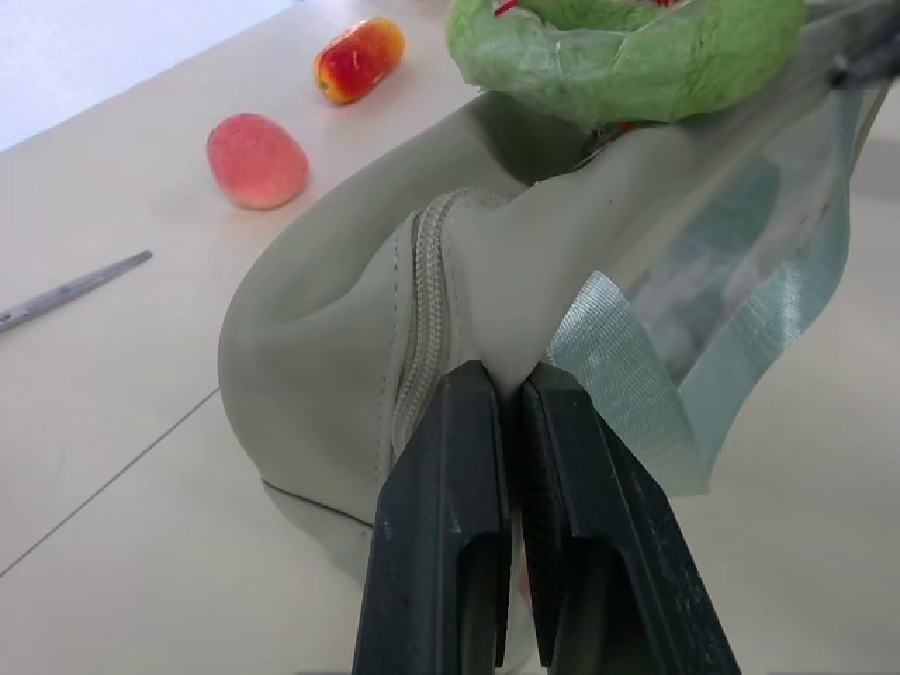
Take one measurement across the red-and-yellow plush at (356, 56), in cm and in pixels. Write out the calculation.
Real size ≈ 4.6 cm
Endpoints: (338, 37), (379, 80)
Size in pixels = sqrt((379 - 338)^2 + (80 - 37)^2) = 59 px
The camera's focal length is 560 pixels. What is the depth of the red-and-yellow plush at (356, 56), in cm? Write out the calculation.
Distance from the camera = focal length * real size / size in pixels = 560 * 4.6 / 59 = 43.7 cm
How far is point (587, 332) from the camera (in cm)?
11.1
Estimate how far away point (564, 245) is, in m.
0.099
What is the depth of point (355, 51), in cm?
44.5
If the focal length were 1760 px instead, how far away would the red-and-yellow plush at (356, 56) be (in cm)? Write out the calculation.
Distance from the camera = focal length * real size / size in pixels = 1760 * 4.6 / 59 = 137.2 cm
